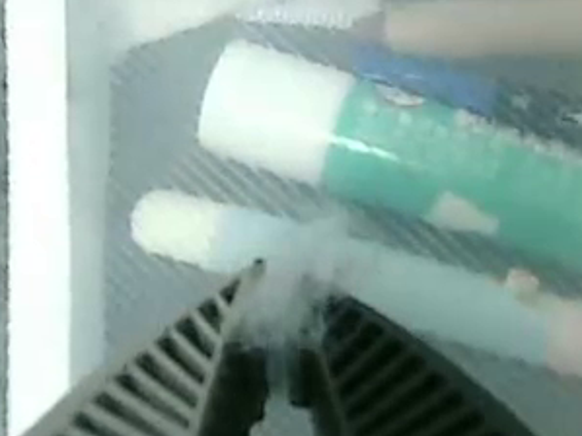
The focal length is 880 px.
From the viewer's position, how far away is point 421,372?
112 millimetres

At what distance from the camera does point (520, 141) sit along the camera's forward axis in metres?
0.14

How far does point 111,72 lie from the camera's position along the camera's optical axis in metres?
0.16

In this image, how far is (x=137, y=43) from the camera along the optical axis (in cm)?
15.6

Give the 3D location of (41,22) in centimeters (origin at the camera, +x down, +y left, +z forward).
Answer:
(-3.5, 4.4, 15.8)

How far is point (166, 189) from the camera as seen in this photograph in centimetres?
15.3

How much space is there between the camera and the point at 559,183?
14.1cm

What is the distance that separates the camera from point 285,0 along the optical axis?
15.2 centimetres

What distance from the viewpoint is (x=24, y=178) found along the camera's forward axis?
6.06 inches

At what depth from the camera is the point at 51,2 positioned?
15.8cm

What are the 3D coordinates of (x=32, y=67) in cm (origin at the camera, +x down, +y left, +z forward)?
(-2.6, 4.5, 15.7)

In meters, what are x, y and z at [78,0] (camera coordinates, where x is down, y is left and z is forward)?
(-0.038, 0.037, 0.157)
